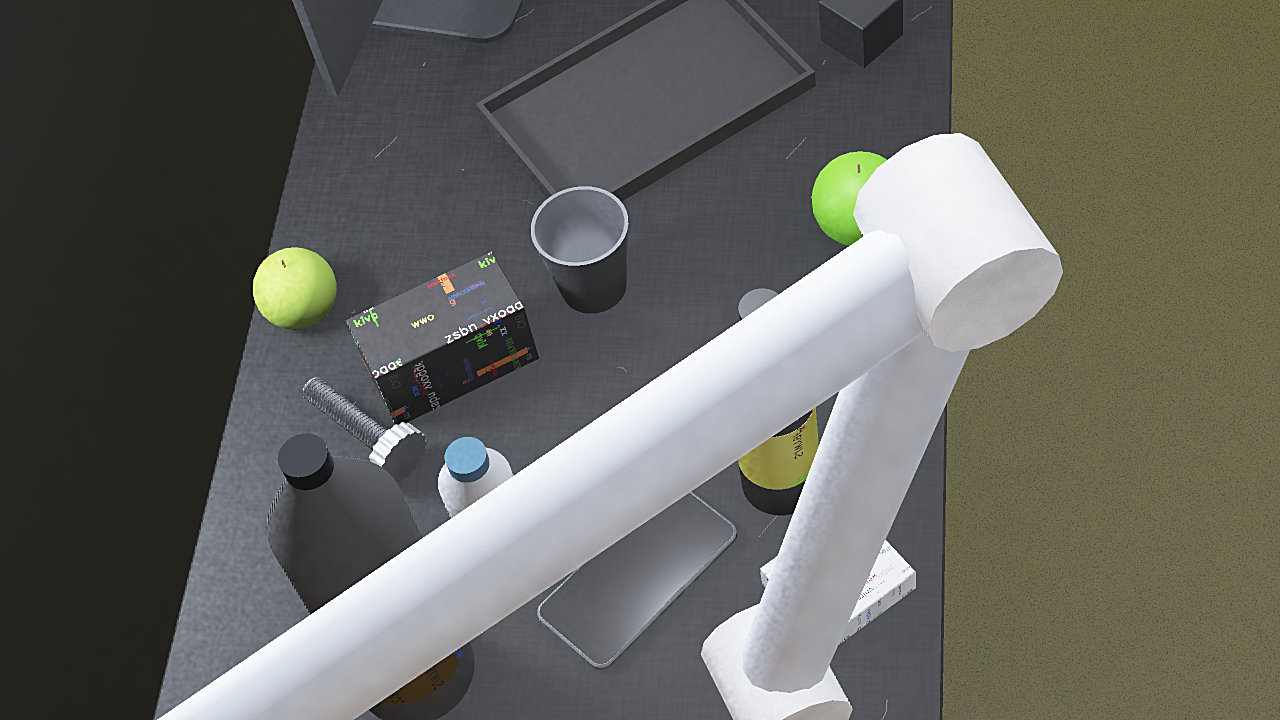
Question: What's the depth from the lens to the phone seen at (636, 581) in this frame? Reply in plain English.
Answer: The phone seen at (636, 581) sits about 1.41 m away.

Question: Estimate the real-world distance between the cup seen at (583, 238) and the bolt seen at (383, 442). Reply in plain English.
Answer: Close to 0.24 m.

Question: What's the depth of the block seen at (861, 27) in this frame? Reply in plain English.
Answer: Somewhere near 1.62 m.

